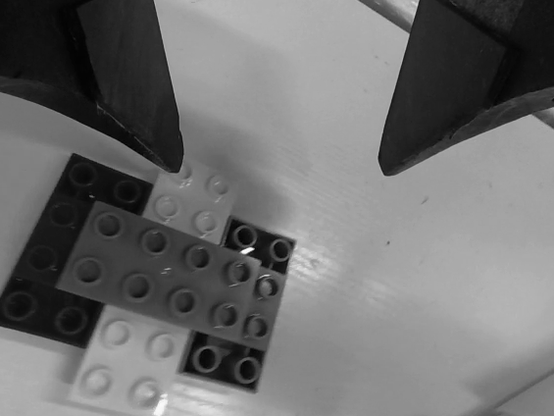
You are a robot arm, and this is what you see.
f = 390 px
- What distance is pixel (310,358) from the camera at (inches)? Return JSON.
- {"result_in": 6.9}
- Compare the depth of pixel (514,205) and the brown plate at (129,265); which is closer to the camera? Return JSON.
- {"result": "brown plate at (129,265)"}
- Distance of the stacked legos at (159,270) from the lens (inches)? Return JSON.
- {"result_in": 5.2}
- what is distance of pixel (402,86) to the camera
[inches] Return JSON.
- {"result_in": 5.1}
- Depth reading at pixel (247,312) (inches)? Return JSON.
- {"result_in": 5.8}
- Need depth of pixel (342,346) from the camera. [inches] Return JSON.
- {"result_in": 7.2}
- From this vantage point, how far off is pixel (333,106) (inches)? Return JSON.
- {"result_in": 8.6}
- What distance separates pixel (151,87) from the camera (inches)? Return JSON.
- {"result_in": 4.2}
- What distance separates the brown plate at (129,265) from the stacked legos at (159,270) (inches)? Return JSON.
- {"result_in": 0.4}
